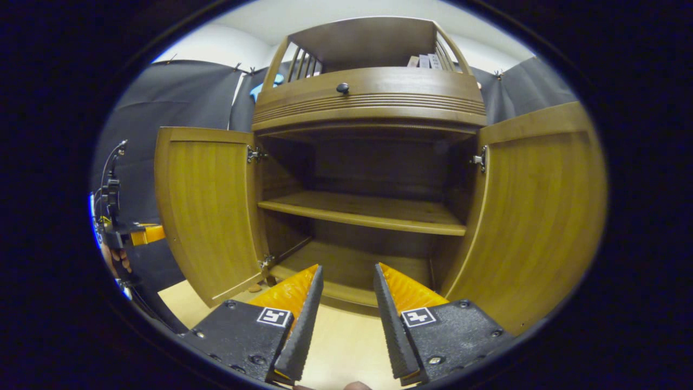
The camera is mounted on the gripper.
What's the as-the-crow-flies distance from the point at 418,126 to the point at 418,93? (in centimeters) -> The point at 418,93 lies at a distance from the point at 418,126 of about 7.6 cm.
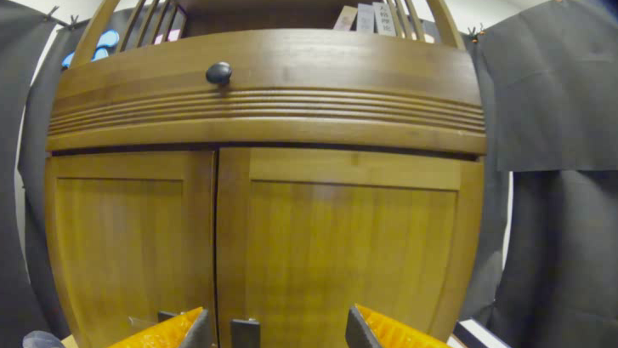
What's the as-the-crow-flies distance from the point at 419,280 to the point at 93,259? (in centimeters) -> The point at 93,259 lies at a distance from the point at 419,280 of about 38.4 cm.
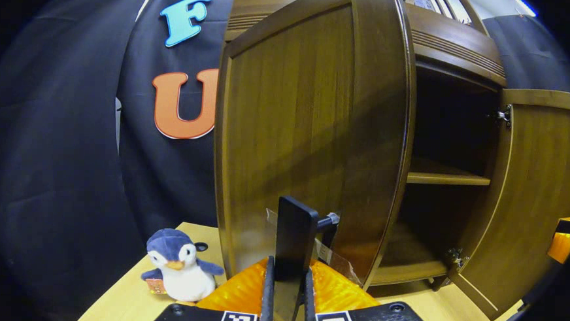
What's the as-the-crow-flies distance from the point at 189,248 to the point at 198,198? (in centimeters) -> The point at 198,198 lies at a distance from the point at 189,248 of about 46.7 cm.
